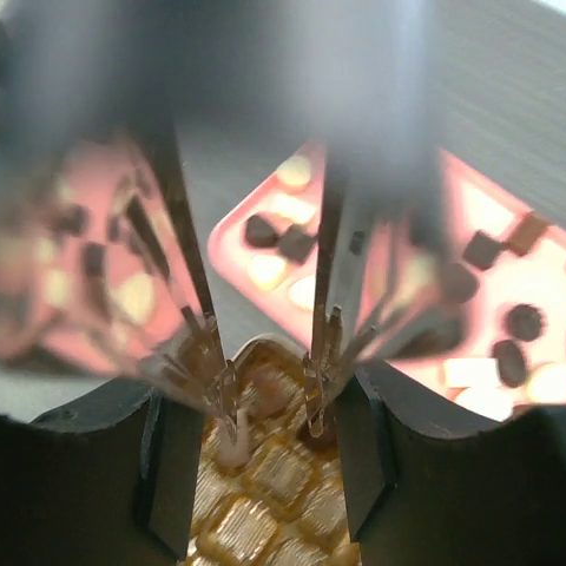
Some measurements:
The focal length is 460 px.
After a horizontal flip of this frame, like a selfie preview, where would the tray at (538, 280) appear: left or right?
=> left
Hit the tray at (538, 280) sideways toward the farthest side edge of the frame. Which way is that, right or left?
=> left
